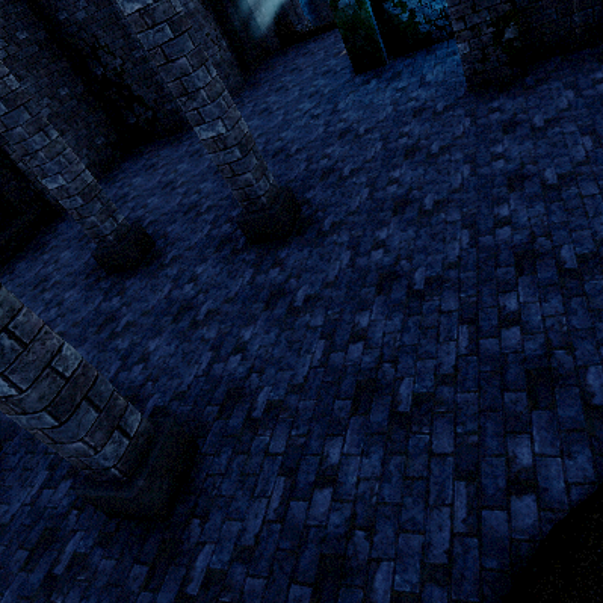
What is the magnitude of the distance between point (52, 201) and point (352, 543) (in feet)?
39.7

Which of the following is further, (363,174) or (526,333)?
(363,174)

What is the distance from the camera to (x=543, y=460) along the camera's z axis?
3394 millimetres

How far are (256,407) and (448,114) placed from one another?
5913 millimetres

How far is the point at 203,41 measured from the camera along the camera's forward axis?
13.8 meters

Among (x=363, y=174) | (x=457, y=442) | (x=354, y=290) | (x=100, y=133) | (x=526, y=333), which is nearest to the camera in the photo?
(x=457, y=442)

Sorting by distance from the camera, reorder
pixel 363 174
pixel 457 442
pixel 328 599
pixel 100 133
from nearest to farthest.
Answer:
pixel 328 599, pixel 457 442, pixel 363 174, pixel 100 133

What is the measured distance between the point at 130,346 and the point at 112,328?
30.7 inches

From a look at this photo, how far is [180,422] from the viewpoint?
5305 mm

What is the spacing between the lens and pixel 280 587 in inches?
143

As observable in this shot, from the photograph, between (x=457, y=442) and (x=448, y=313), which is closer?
(x=457, y=442)

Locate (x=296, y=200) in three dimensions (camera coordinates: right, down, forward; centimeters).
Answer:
(-6, -159, 740)

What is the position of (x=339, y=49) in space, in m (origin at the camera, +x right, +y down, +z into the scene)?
(1.16, -7.75, 14.10)

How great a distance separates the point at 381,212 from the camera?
655 cm

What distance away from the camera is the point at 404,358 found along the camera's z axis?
15.0 feet

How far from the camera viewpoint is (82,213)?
26.3ft

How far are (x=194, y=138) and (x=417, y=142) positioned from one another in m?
7.80

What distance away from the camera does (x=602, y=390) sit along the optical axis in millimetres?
3529

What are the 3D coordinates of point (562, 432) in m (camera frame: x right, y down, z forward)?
(1.88, 0.93, 3.46)

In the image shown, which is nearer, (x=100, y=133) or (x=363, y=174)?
(x=363, y=174)

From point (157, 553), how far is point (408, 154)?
20.1 feet

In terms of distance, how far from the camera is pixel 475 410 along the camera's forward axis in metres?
3.89

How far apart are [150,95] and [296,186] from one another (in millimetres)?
8047
